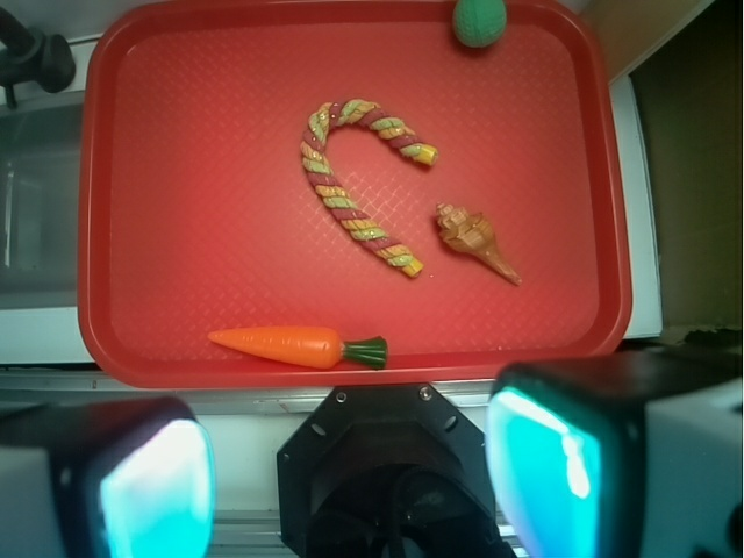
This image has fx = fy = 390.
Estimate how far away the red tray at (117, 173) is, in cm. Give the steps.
Physical span ≈ 41.1 cm
Edge pixels: (80, 194), (621, 194)
Span in pixels = 621 - 80 = 541 px
Distance = focal length · physical span / span in pixels = 390 · 41.1 / 541 = 29.6 cm
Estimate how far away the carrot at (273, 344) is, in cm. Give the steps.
Physical span ≈ 12.7 cm
Edge pixels: (210, 340), (388, 353)
Span in pixels = √((388 - 210)² + (353 - 340)²) = 178 px
Distance = focal length · physical span / span in pixels = 390 · 12.7 / 178 = 27.8 cm
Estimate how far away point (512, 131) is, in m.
0.301
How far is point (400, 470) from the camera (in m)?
0.203
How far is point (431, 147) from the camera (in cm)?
28.1
